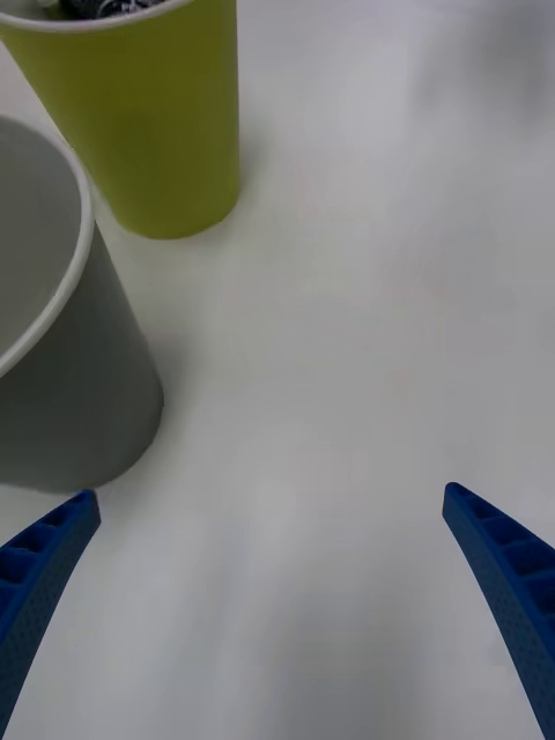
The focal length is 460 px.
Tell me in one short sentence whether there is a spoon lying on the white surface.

No, there is no spoon on the white surface.

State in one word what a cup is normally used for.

Drinking

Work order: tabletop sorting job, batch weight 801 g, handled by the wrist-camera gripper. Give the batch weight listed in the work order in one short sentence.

The batch weight is 801 g.

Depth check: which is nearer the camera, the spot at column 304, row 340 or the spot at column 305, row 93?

The nearer one is the spot at column 304, row 340.

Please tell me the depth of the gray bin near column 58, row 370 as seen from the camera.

8.9 in.

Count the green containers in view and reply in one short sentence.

There is one green container.

